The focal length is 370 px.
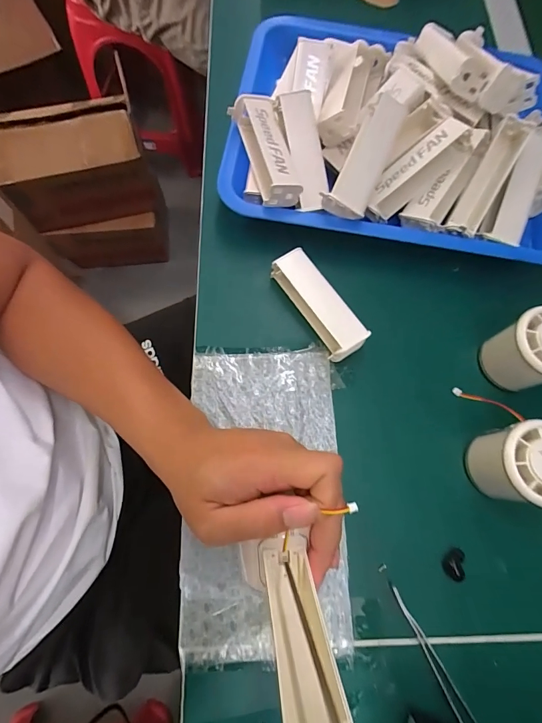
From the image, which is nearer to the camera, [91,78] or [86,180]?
[86,180]

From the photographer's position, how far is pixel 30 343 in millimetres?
296

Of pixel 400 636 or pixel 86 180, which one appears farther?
pixel 86 180

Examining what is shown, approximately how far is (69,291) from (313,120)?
0.888 ft

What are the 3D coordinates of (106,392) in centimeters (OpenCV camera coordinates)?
(-11.9, 2.2, 27.0)

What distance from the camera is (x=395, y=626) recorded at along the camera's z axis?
273 millimetres

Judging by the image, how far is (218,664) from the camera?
0.26 meters

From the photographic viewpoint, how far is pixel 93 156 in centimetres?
86.2

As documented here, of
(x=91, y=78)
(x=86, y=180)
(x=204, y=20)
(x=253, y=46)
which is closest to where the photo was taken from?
(x=253, y=46)

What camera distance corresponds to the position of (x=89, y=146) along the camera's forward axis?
85.3 centimetres

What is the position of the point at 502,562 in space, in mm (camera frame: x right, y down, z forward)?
(180, 156, 290)

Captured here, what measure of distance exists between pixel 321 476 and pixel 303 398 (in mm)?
119

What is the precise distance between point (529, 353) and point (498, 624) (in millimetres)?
202

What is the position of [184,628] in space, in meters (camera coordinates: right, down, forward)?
(-0.062, 0.189, 0.265)

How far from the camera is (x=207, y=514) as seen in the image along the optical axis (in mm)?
214

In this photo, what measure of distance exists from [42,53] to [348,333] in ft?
4.27

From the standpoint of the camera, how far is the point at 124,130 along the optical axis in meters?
0.85

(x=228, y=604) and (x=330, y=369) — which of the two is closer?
(x=228, y=604)

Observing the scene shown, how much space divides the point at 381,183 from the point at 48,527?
1.339 ft

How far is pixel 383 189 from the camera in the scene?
13.47 inches

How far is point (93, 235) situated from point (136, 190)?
195 millimetres

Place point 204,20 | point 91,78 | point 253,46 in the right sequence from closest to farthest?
point 253,46 → point 204,20 → point 91,78

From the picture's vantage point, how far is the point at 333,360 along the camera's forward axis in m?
0.33
